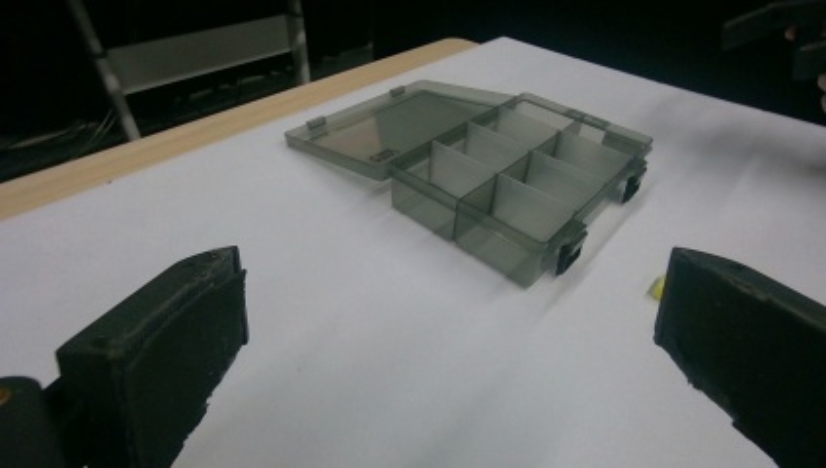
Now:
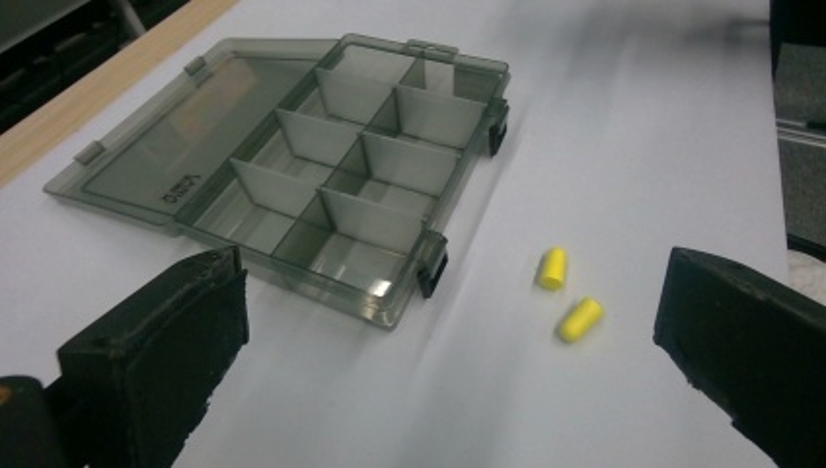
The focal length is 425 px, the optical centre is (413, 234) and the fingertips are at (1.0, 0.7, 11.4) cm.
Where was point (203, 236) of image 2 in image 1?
[409, 178]
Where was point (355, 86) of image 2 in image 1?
[528, 124]
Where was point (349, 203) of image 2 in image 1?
[517, 189]
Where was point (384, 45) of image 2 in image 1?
[552, 107]
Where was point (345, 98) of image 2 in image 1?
[515, 132]
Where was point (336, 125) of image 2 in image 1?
[513, 142]
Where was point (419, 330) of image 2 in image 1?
[547, 296]
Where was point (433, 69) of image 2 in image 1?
[587, 131]
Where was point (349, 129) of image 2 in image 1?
[523, 146]
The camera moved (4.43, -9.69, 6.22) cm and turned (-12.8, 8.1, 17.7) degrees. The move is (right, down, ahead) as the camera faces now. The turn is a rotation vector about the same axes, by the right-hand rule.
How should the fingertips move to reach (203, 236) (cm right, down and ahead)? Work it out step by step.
Same point in image 1: (409, 178)
Lens distortion: small
Without the rotation = (409, 178) rotated by (12.8, -8.1, -17.7) degrees = (314, 90)
Shift in y = 90 - 236 = -146 px
Pixels from centre = 90 - 234 = -144 px
Depth = (focal length * move down - pixels from centre * move ahead) / shift = (425 * (-9.69) - (-144) * 6.22) / (-146) = (-4118.25 - (-895.68)) / (-146) = -3222.57 / (-146) = 22.1 cm
Right of the camera = (x - centre x) * depth / focal length = (203 - 413) * 22.1 / 425 = -10.9 cm
Down from the camera = (y - centre y) * depth / focal length = (236 - 234) * 22.1 / 425 = 0.1 cm
From the fingertips = (right, down, depth) - fingertips = (-10.9, 0.1, 22.1) - (1.0, 0.7, 11.4) = (-11.9, -0.6, 10.7) cm
Would closing now pinch that exact spot? no
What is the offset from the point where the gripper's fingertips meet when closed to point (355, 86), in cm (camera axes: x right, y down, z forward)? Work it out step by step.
Same point in image 1: (528, 124)
Lens distortion: small
Without the rotation = (528, 124) rotated by (12.8, -8.1, -17.7) degrees = (418, -4)
Shift in y = -4 - 86 = -90 px
Pixels from centre = -4 - 234 = -238 px
Depth = (focal length * move down - pixels from centre * move ahead) / shift = (425 * (-9.69) - (-238) * 6.22) / (-90) = (-4118.25 - (-1480.36)) / (-90) = -2637.89 / (-90) = 29.3 cm
Right of the camera = (x - centre x) * depth / focal length = (355 - 413) * 29.3 / 425 = -4.0 cm
Down from the camera = (y - centre y) * depth / focal length = (86 - 234) * 29.3 / 425 = -10.2 cm
From the fingertips = (right, down, depth) - fingertips = (-4.0, -10.2, 29.3) - (1.0, 0.7, 11.4) = (-5.0, -10.9, 17.9) cm
Would closing now pinch that exact spot? no
